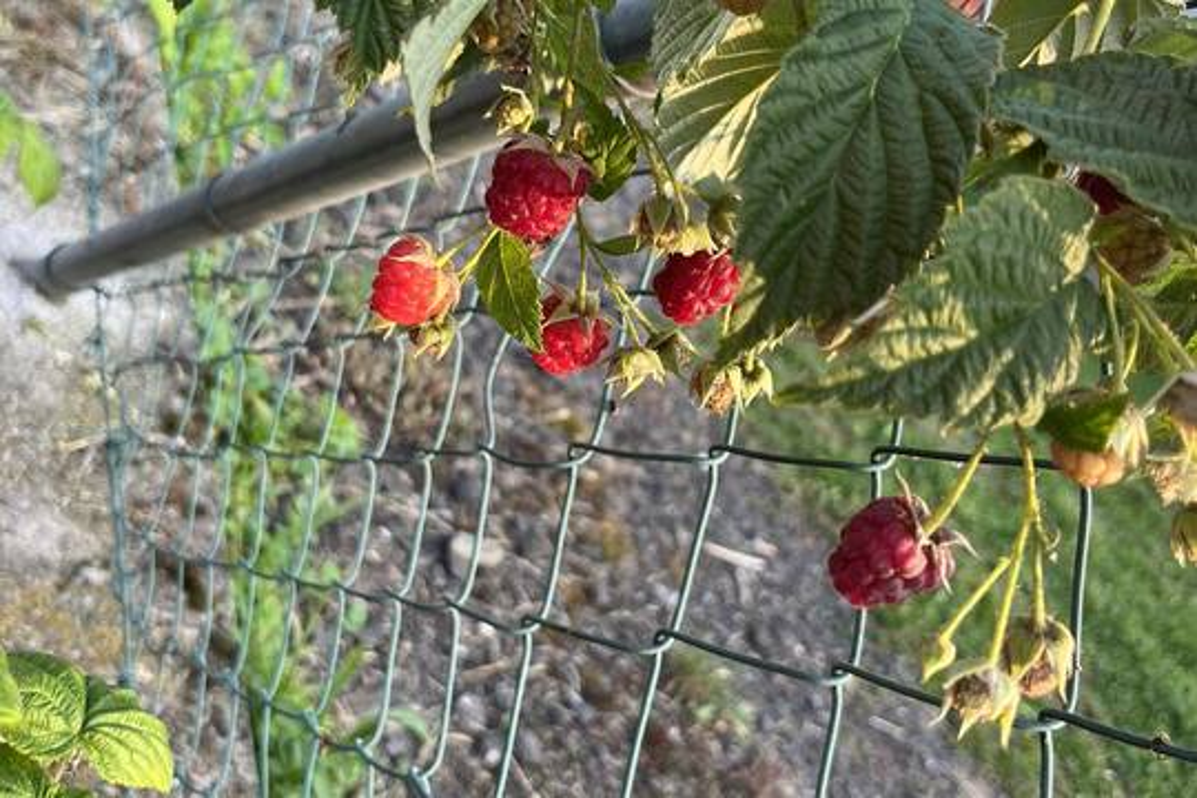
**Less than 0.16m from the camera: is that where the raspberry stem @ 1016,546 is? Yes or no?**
no

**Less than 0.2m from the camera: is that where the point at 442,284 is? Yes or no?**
no

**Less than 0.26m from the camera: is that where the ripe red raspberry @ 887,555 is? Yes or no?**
no

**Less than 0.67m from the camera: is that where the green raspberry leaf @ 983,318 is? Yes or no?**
yes

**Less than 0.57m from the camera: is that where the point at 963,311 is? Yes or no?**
yes

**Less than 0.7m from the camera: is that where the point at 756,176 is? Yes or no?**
yes

